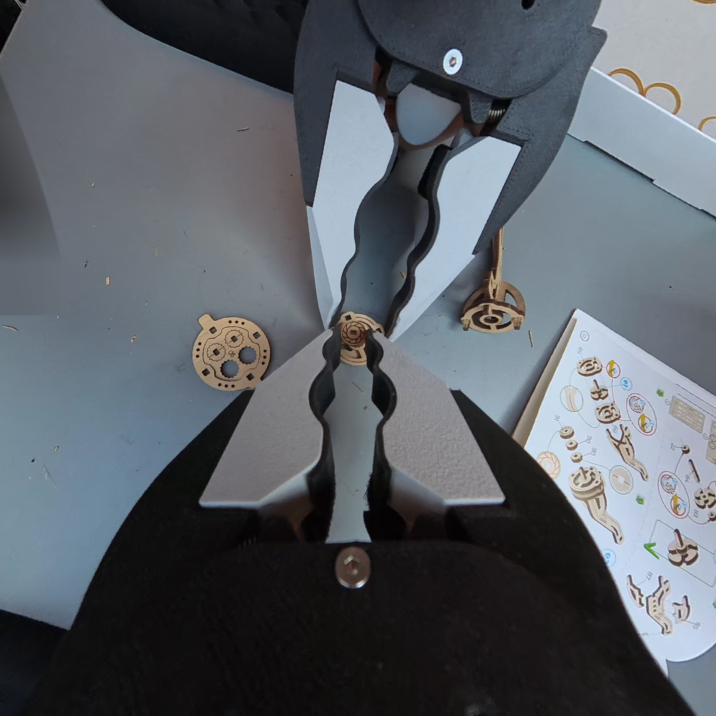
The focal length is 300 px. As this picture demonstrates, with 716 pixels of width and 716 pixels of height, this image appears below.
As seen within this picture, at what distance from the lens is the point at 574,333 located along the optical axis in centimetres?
18.2

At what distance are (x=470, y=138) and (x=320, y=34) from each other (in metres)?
0.065

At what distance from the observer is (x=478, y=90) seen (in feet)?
0.322

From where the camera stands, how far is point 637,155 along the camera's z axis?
0.622 ft

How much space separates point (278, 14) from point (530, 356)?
24.2 centimetres

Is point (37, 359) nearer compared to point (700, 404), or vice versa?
point (37, 359)

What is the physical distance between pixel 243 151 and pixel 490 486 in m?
0.212

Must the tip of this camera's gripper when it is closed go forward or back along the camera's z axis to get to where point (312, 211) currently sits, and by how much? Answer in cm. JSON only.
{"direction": "back", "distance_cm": 2.9}

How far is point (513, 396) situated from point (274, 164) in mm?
200

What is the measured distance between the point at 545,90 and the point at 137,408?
0.224 meters

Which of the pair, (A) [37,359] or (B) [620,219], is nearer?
(A) [37,359]

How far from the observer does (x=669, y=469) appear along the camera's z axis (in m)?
0.173

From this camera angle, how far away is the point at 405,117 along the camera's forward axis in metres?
0.124

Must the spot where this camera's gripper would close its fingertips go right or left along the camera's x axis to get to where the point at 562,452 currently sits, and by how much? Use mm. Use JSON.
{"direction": "right", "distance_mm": 114}

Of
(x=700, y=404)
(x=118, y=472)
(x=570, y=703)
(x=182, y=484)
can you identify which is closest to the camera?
(x=570, y=703)

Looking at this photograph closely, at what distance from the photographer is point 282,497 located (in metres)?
0.065

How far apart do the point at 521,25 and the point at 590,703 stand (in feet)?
0.500

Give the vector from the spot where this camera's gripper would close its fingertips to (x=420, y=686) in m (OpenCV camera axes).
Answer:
(0.010, 0.056, -0.114)

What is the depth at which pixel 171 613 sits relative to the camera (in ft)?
0.148

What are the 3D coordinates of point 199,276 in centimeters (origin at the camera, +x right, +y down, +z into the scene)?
(-9.0, -4.6, 17.0)

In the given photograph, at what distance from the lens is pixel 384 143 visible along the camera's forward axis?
4.32 inches

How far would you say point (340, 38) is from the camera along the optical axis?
0.094m

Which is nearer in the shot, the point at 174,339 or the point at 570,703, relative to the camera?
the point at 570,703

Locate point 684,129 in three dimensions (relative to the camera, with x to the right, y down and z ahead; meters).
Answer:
(0.182, -0.127, 0.168)

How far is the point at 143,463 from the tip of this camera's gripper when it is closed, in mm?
132

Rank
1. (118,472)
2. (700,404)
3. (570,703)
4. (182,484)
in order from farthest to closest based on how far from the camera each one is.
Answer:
(700,404) → (118,472) → (182,484) → (570,703)

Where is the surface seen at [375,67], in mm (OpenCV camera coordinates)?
(6, -104, 108)
